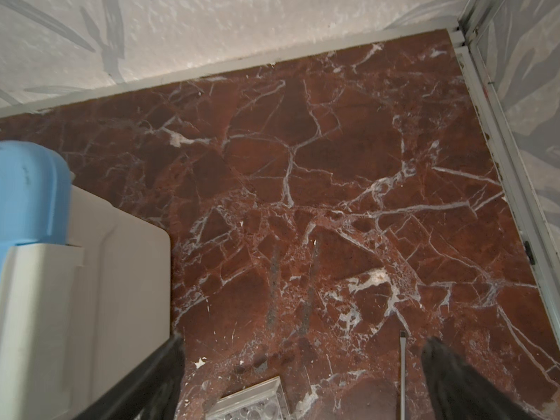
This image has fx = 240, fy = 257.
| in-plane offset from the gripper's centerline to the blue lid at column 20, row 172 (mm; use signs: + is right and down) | -176, -41 |
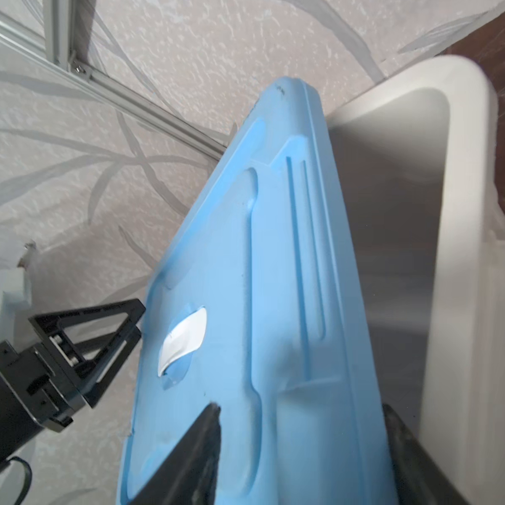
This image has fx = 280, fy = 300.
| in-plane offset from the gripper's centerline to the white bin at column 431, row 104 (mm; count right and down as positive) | 62, -87 |
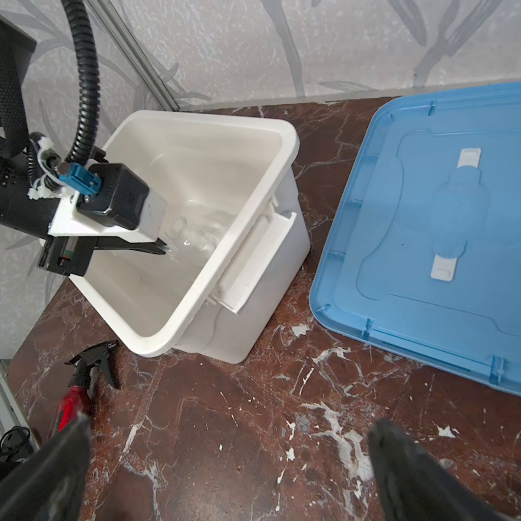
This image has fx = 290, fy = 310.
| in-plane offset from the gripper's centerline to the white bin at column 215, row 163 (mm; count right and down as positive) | -10, -18 |
